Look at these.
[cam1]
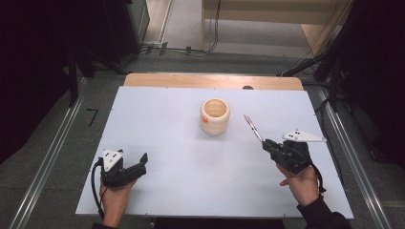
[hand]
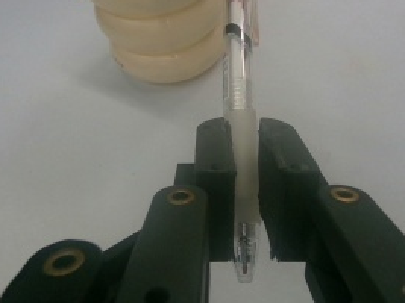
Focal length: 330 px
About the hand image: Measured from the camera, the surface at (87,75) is 12 in away.
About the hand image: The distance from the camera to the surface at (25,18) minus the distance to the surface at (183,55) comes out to 4 in.
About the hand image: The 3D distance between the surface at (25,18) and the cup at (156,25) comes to 8 in.
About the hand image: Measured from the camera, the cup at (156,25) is 9 in away.
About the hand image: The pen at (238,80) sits 4 in from the camera.
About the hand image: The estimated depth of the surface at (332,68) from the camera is 11 in.
